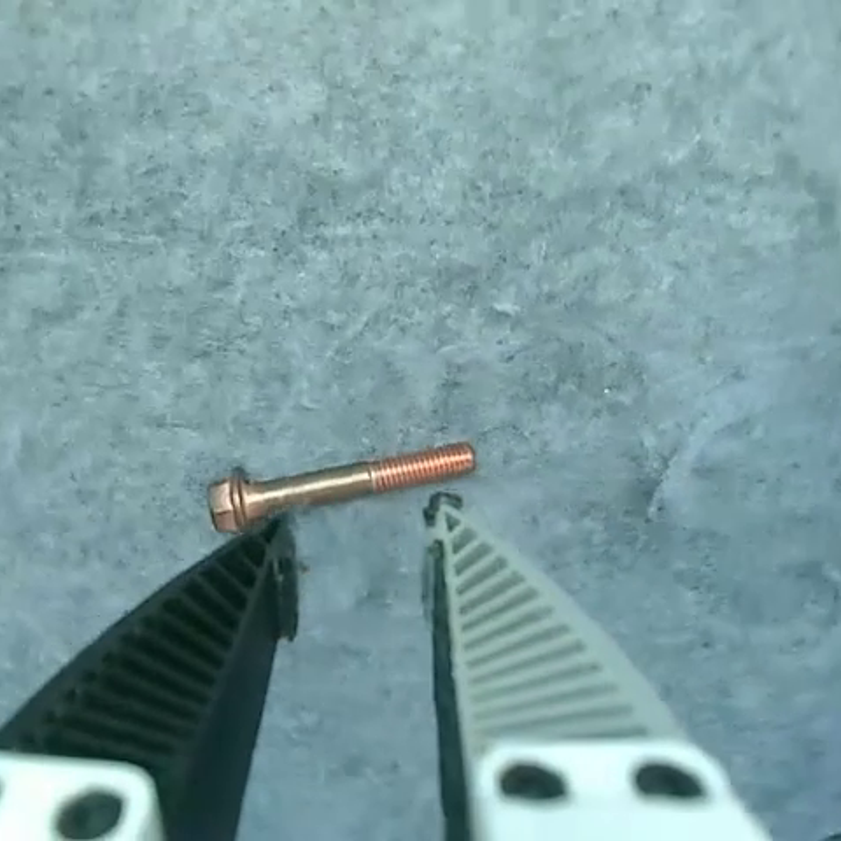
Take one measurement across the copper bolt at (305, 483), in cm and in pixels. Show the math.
Actual size: about 7.6 cm
Endpoints: (209, 507), (467, 443)
Size in pixels = sqrt((467 - 209)^2 + (507 - 443)^2) = 266 px
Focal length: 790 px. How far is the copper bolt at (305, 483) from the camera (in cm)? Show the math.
Distance from the camera = focal length * actual size / size in pixels = 790 * 7.6 / 266 = 22.6 cm
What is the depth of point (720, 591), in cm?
23.5
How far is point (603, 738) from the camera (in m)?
0.077
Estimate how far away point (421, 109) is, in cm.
19.4
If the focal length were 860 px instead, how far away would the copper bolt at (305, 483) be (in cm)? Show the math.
Distance from the camera = focal length * actual size / size in pixels = 860 * 7.6 / 266 = 24.6 cm
